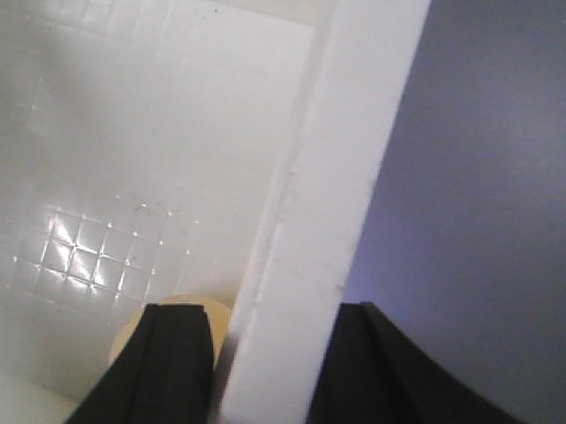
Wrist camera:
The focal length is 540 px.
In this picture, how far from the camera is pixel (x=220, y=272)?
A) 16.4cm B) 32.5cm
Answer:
B
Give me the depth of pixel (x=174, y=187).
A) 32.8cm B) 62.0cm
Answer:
A
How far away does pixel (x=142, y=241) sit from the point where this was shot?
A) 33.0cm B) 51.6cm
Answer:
A
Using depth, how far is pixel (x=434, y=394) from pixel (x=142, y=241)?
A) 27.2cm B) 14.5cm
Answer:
A
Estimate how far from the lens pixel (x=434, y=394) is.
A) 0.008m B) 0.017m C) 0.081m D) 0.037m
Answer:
C
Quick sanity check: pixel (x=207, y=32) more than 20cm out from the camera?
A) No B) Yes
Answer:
B
